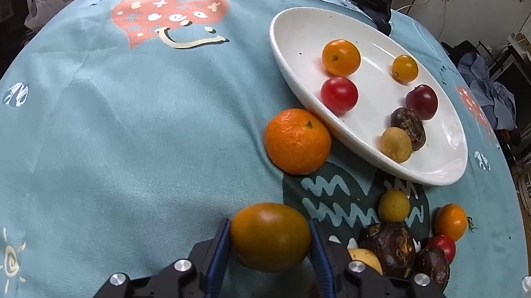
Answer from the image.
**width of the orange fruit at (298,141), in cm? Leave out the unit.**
4.3

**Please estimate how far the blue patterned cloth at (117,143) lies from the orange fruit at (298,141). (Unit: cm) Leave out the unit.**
12.1

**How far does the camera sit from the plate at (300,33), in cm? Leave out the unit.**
22.0

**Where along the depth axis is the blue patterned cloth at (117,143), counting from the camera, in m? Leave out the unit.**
0.128

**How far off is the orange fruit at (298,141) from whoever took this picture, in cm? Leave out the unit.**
13.2

